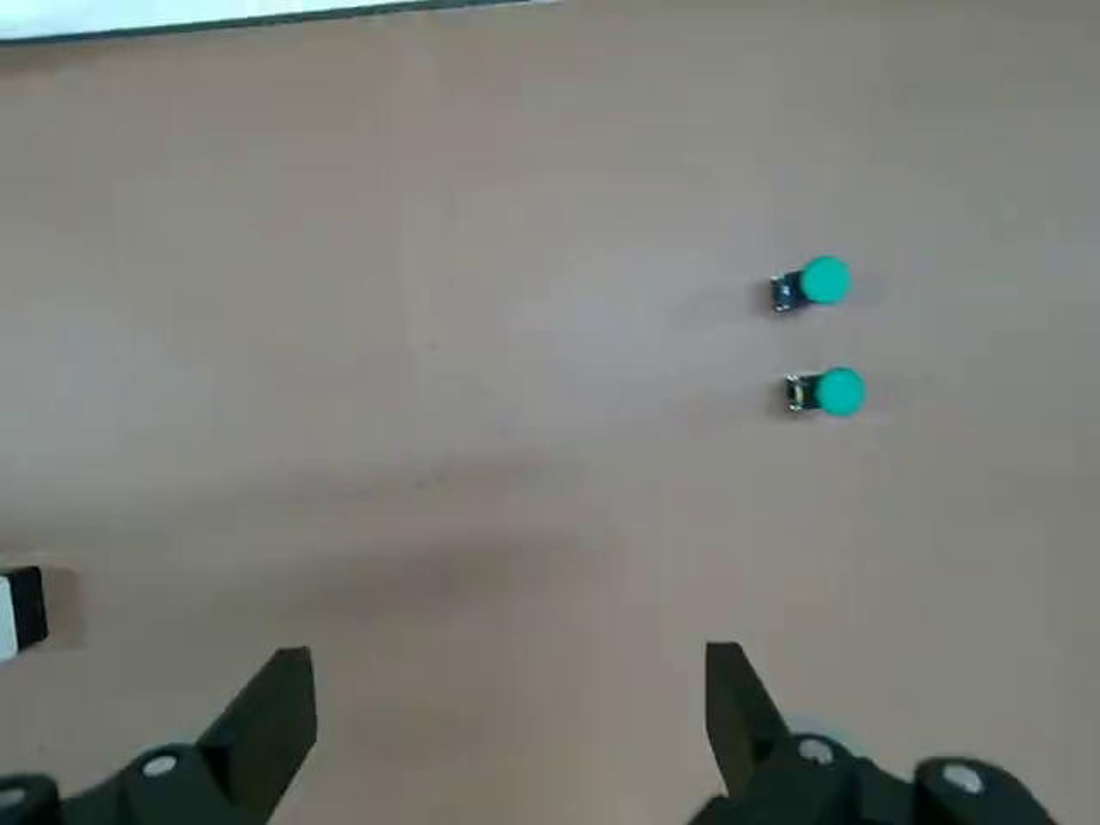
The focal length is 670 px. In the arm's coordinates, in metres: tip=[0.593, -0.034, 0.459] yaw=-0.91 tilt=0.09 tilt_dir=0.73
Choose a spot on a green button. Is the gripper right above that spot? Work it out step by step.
Green button: pixel (843, 391)
Spot straight below the gripper: (548, 462)
Gap right in the image ≈ 0.235 m
Gap up in the image ≈ 0.062 m
Image right, in the arm's axes = (cos(yaw), sin(yaw)) = (cos(-0.91), sin(-0.91)) = (0.614, -0.790)
Image up, in the arm's axes = (-sin(yaw), cos(yaw)) = (0.790, 0.614)
Move = gap right × image right + gap up × image up = 0.235 × (0.614, -0.790) + 0.062 × (0.790, 0.614) = (0.193, -0.148) m
New position = tip + move = (0.593, -0.034) + (0.193, -0.148) = (0.786, -0.182) m
Length of the move = √(0.193² + (-0.148)²) = 0.243 m
Lined up (within 0.02 m)? 0.243 ≥ 0.02, so no
